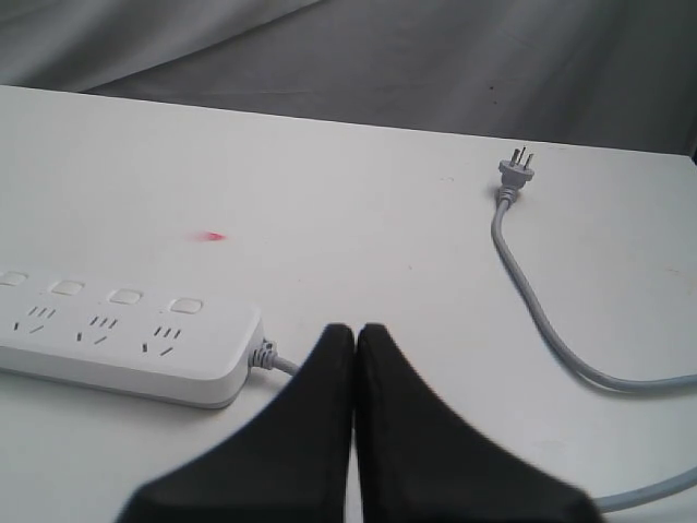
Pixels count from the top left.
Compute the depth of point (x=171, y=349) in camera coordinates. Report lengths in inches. Depth: 12.2 inches.
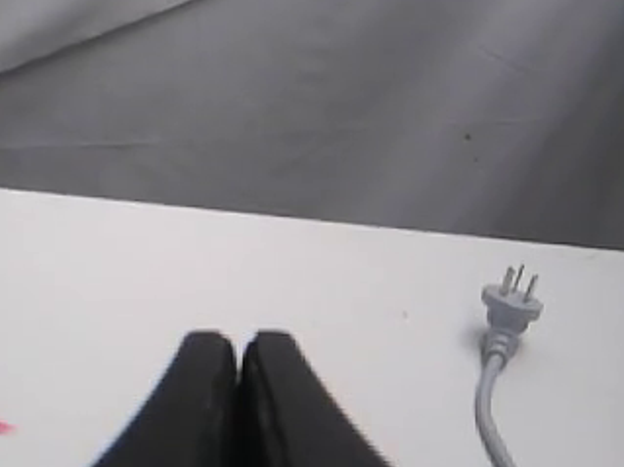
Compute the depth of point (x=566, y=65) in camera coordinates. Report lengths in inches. Depth: 47.5 inches.
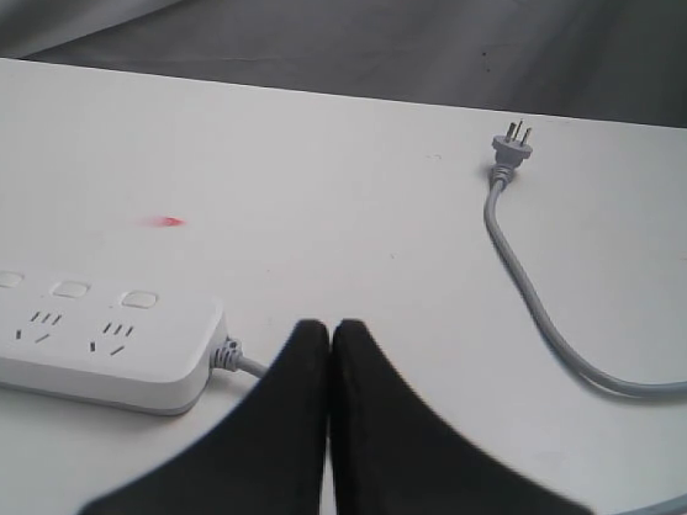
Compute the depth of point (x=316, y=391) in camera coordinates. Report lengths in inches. Depth: 3.5 inches.
